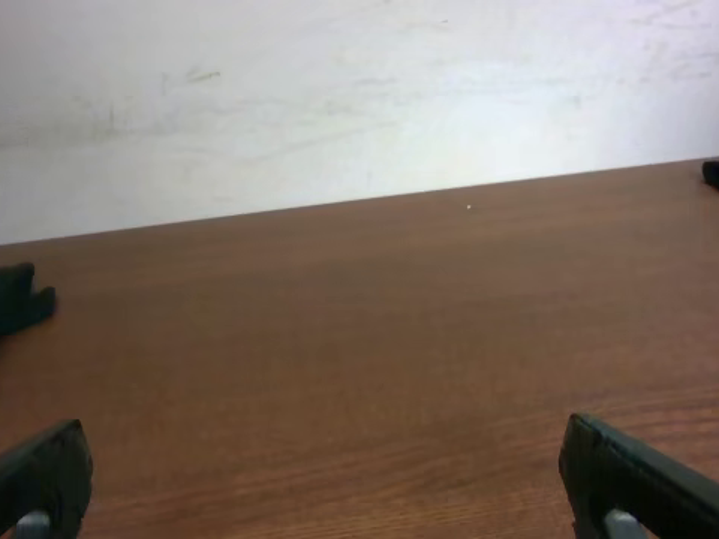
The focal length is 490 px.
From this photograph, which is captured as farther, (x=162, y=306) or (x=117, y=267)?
(x=117, y=267)

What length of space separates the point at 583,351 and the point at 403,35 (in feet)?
1.27

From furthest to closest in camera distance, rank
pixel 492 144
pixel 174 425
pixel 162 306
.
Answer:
1. pixel 492 144
2. pixel 162 306
3. pixel 174 425

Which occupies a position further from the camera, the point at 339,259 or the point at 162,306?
the point at 339,259

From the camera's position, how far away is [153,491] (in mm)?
279

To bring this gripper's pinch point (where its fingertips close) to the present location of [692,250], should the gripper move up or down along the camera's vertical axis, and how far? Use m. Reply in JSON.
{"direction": "up", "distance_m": 0.052}

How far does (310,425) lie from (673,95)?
24.95 inches

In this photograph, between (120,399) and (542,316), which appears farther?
(542,316)

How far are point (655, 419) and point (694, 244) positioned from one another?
26.4 centimetres

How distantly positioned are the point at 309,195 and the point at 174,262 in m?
0.20

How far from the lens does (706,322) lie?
394 millimetres

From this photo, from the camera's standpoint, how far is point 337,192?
63.0cm

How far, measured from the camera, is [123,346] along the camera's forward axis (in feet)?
1.30

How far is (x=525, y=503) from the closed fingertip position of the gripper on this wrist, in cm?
21.9

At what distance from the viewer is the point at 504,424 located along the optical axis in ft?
1.03

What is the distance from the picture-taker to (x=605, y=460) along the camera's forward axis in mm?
83

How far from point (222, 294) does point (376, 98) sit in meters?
0.30

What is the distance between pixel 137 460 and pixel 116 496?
0.083 ft

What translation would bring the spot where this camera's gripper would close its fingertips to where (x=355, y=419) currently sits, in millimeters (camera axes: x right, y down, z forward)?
(4, 66, 227)

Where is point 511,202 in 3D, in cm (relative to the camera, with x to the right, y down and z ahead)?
(18.4, -8.1, 60.4)

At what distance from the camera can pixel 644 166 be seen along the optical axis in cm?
68.9

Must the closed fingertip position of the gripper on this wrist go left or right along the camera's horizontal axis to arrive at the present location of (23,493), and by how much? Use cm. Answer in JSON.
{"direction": "left", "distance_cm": 4.5}

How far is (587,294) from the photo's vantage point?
435 mm

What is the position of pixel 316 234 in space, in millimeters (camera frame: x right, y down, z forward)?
(-50, -40, 558)

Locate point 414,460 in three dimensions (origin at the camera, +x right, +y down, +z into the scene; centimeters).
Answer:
(3.2, 11.5, 29.4)

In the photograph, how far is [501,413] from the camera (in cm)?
32.2

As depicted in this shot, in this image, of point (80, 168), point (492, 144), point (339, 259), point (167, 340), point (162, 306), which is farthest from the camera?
point (492, 144)
